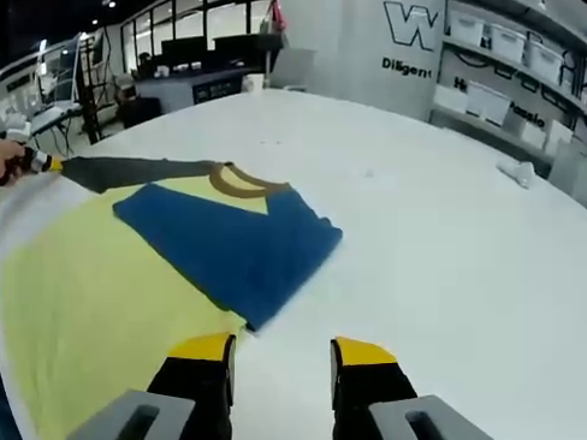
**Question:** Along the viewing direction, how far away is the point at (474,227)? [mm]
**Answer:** Looks like 326 mm.

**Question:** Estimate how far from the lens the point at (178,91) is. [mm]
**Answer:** Its depth is about 2014 mm.

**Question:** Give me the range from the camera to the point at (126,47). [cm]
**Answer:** 397.0 cm.

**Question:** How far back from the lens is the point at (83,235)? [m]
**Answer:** It's roughly 0.268 m from the lens.

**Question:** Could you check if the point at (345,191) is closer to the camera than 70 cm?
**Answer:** yes

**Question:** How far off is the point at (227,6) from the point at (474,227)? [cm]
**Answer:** 451.7 cm or so.

